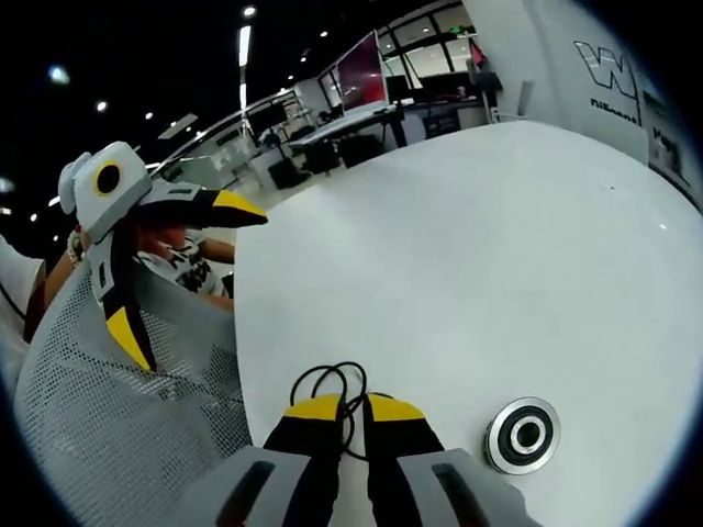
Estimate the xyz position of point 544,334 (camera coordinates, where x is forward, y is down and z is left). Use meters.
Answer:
(0.117, 0.038, -0.130)

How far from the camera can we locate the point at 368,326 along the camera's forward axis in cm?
17.4

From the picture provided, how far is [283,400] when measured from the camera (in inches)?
5.81

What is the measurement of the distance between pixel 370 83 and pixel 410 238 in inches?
21.36

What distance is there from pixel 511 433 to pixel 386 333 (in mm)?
111

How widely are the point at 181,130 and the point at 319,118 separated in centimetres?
307.3

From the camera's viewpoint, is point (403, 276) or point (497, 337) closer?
point (497, 337)

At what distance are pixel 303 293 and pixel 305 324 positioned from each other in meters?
0.040

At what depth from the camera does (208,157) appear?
3970 mm

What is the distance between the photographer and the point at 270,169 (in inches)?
125.77

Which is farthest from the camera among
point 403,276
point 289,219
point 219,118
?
point 219,118

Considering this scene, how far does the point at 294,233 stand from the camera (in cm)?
33.6

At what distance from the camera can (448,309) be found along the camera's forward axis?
0.531ft

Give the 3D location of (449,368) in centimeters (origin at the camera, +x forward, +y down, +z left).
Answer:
(13.0, 5.6, -6.0)

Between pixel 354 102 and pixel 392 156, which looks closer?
pixel 392 156

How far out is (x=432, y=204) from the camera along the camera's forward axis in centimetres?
27.3

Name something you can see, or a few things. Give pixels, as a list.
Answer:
- rings (327,382)

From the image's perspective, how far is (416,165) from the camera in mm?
401
